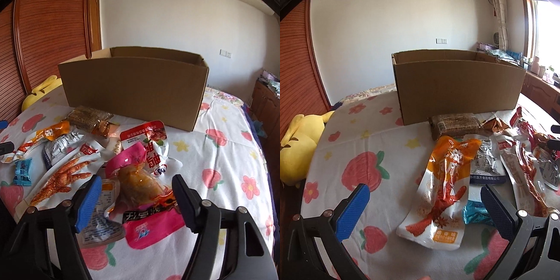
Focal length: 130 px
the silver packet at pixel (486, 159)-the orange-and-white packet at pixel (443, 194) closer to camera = orange-and-white packet
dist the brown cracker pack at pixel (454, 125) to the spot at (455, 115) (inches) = 1.1
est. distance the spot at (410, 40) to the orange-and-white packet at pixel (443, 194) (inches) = 78.3
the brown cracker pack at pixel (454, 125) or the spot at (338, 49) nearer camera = brown cracker pack at pixel (454, 125)
